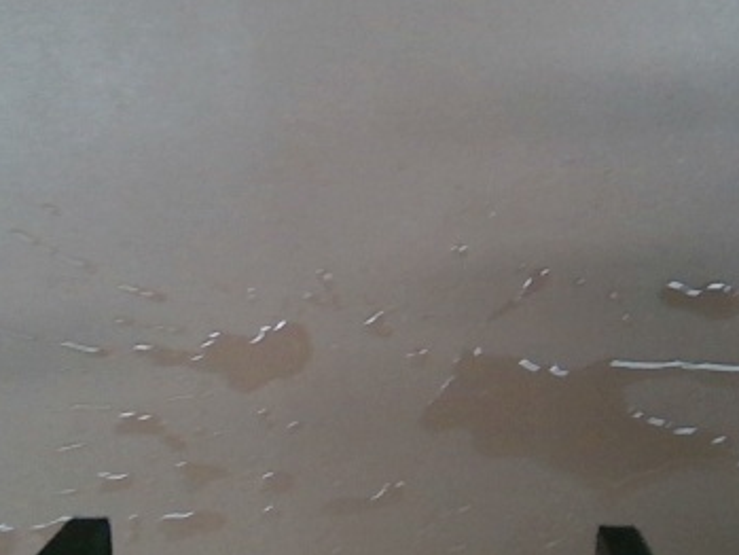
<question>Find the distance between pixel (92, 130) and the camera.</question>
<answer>About 41.3 cm from the camera.</answer>
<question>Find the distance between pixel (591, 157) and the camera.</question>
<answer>About 42.2 cm from the camera.</answer>
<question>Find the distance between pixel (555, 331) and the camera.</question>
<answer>About 44.4 cm from the camera.</answer>
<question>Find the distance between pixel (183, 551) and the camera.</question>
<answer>About 47.0 cm from the camera.</answer>
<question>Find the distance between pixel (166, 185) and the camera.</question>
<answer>About 42.0 cm from the camera.</answer>
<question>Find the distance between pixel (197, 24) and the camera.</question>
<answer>About 40.2 cm from the camera.</answer>
